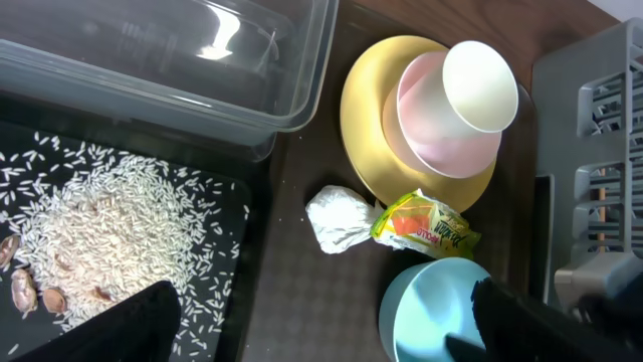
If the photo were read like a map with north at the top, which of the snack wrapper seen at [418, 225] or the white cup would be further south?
The snack wrapper.
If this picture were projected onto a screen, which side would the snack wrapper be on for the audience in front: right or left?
Right.
